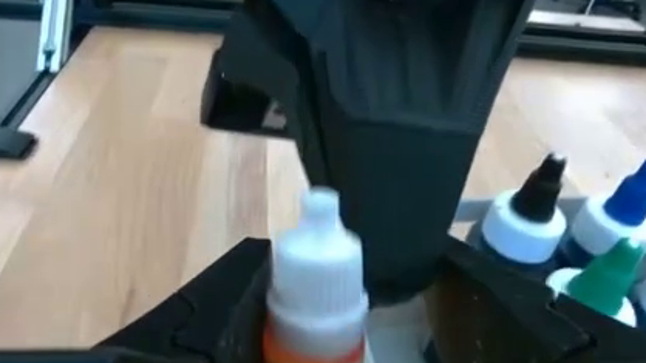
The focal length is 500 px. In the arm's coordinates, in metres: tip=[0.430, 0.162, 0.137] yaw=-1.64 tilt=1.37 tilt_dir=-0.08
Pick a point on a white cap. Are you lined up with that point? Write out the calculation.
White cap: pixel (314, 300)
Where the gripper would land if it went straight down: (349, 247)
Error right in the image ≈ -0.009 m
Error up in the image ≈ -0.026 m
Image right, in the arm's axes = (cos(yaw), sin(yaw)) = (cos(-1.64), sin(-1.64)) = (-0.069, -0.998)
Image up, in the arm's axes = (-sin(yaw), cos(yaw)) = (0.998, -0.069)
Move = error right × image right + error up × image up = -0.009 × (-0.069, -0.998) + (-0.026) × (0.998, -0.069) = (-0.025, 0.011) m
Target = tip + move = (0.430, 0.162) + (-0.025, 0.011) = (0.405, 0.173) m
Length of the move = √((-0.025)² + 0.011²) = 0.027 m
Lined up (within 0.02 m)? 0.027 ≥ 0.02, so no
